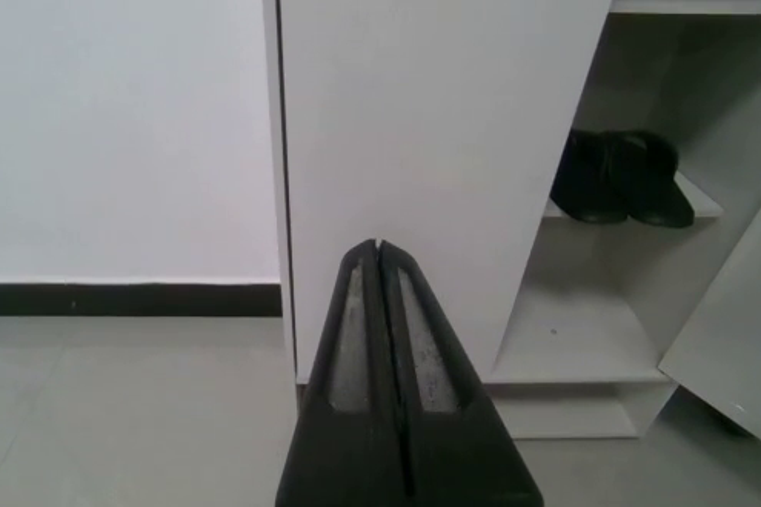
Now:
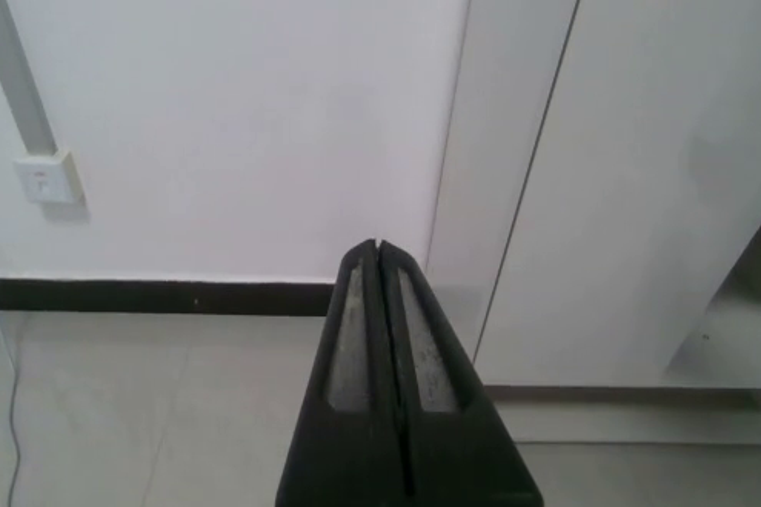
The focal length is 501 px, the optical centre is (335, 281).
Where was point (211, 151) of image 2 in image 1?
[52, 153]
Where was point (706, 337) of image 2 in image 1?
[556, 330]
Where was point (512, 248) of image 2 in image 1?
[288, 241]
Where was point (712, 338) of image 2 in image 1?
[563, 332]
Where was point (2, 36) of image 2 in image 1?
out of view
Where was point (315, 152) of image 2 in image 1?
[156, 152]
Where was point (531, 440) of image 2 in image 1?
hidden
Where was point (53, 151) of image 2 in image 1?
out of view
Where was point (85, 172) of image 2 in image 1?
out of view
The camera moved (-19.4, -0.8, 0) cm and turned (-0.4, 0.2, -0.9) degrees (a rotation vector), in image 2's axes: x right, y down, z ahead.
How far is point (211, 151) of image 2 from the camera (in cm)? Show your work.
Match in image 1: (52, 153)
Lens distortion: small
With the camera's turn undone = (52, 153) rotated by (0.4, -0.2, 0.9) degrees = (51, 145)
Disparity in x = 51 - 211 = -160 px
Pixels from centre = 51 - 335 = -284 px
Depth = (focal length × move right - pixels from centre × move ahead) / disparity = (501 × (-19.4) - (-284) × 0) / (-160) = (-9719.4 - 0) / (-160) = -9719.4 / (-160) = 60.7 cm
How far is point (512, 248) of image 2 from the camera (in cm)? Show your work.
Match in image 1: (288, 241)
Lens distortion: small
With the camera's turn undone = (288, 241) rotated by (0.4, -0.2, 0.9) degrees = (287, 237)
Disparity in x = 287 - 512 = -225 px
Pixels from centre = 287 - 335 = -48 px
Depth = (focal length × move right - pixels from centre × move ahead) / disparity = (501 × (-19.4) - (-48) × 0) / (-225) = (-9719.4 - 0) / (-225) = -9719.4 / (-225) = 43.2 cm
